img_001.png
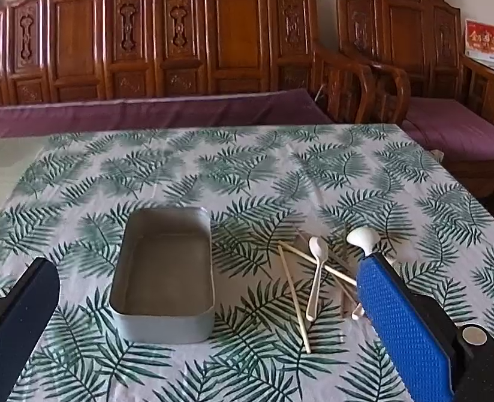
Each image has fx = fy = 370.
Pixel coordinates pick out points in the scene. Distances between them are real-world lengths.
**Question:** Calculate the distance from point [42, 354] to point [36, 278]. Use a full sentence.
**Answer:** The direct distance between point [42, 354] and point [36, 278] works out to 35.8 cm.

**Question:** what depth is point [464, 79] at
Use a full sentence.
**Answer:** Measured from the camera, point [464, 79] is 151.0 cm away.

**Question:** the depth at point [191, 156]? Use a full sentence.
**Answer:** The camera sees point [191, 156] at a depth of 79.0 cm.

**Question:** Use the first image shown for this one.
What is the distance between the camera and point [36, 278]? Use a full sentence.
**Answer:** The scene depth at point [36, 278] is 9.7 cm.

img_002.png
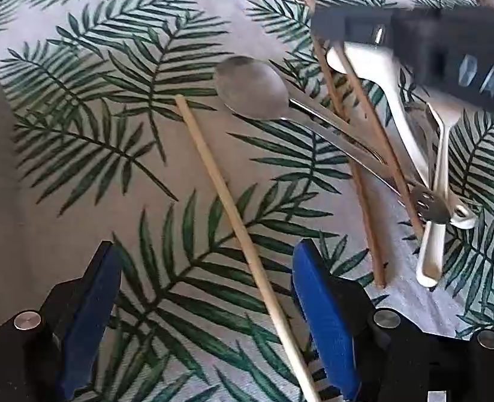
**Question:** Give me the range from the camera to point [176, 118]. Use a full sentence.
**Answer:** The distance between the camera and point [176, 118] comes out to 20.7 cm.

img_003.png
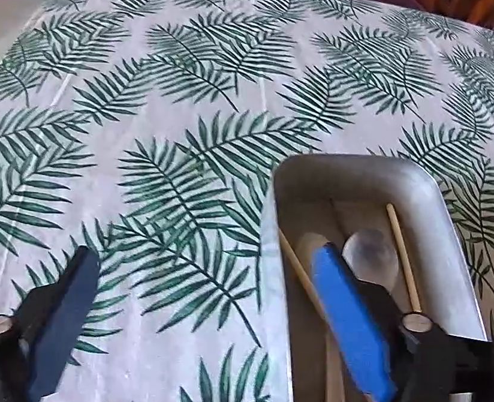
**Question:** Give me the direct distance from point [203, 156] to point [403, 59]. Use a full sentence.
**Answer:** Point [203, 156] and point [403, 59] are 32.1 cm apart.

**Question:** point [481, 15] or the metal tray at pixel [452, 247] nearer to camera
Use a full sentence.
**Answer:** Of the two, point [481, 15] and the metal tray at pixel [452, 247], the one nearest the camera is the metal tray at pixel [452, 247].

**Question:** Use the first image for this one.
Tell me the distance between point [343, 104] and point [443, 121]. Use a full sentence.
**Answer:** The actual distance between point [343, 104] and point [443, 121] is close to 44.5 cm.

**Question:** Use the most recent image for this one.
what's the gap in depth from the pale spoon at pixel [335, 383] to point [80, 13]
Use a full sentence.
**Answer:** Along the optical axis, point [80, 13] is offset behind the pale spoon at pixel [335, 383] by 22.1 cm.

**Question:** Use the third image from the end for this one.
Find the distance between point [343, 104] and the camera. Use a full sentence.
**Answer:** Point [343, 104] is at a depth of 118.5 cm.

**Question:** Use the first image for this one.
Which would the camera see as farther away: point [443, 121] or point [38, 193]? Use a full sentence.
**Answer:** Of point [443, 121] and point [38, 193], the one with the larger depth is point [443, 121].

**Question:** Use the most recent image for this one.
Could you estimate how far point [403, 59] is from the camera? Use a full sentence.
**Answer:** The distance between the camera and point [403, 59] comes out to 43.5 cm.

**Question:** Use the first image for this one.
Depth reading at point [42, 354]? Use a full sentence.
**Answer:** Relative to the camera, point [42, 354] sits at a depth of 36.4 cm.

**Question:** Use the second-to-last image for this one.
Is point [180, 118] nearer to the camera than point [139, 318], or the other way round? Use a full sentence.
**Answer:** Checking point [139, 318] against point [180, 118], the one with less depth is point [139, 318].

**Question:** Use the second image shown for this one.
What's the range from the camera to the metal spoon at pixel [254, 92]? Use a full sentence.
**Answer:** The camera sees the metal spoon at pixel [254, 92] at a depth of 22.4 cm.

